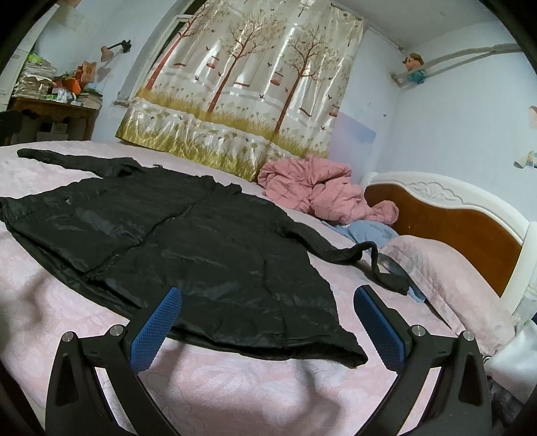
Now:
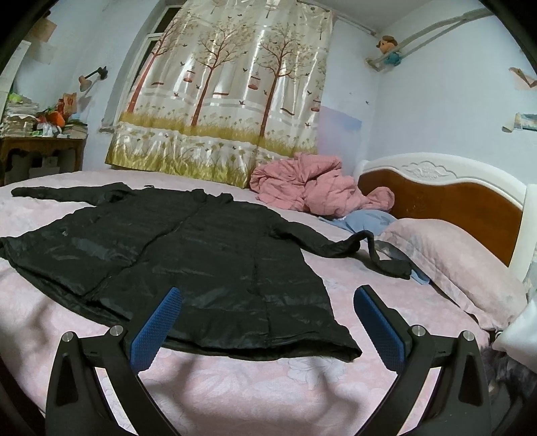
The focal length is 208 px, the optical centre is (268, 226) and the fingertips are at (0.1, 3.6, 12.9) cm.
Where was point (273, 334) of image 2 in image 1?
[287, 334]
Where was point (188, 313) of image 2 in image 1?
[200, 304]
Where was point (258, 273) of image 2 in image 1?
[267, 270]
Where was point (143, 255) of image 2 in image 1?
[151, 235]
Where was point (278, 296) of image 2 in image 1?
[287, 295]
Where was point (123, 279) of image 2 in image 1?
[130, 260]
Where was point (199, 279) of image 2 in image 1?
[211, 270]
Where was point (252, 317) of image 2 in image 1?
[266, 315]
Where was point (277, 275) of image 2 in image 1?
[285, 275]
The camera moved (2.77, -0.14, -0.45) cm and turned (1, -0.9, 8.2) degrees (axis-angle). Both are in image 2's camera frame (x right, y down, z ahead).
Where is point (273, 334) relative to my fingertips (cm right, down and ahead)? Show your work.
In image 1: (287, 334)
Lens distortion: too large to triangulate
Depth by eye ≈ 16.1 cm
Right of the camera ≈ 0.4 cm
Down from the camera ≈ 9.3 cm
Offset = (right, down, depth) − fingertips = (0.4, 9.3, 16.1) − (0.1, 3.6, 12.9) = (0.3, 5.7, 3.2) cm
Is that point where the fingertips would close? no
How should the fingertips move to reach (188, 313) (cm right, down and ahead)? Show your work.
In image 1: (200, 304)
Lens distortion: too large to triangulate
Depth by eye ≈ 17.5 cm
Right of the camera ≈ -7.6 cm
Down from the camera ≈ 8.3 cm
Offset = (right, down, depth) − fingertips = (-7.6, 8.3, 17.5) − (0.1, 3.6, 12.9) = (-7.7, 4.7, 4.6) cm
Is that point where the fingertips would close? no
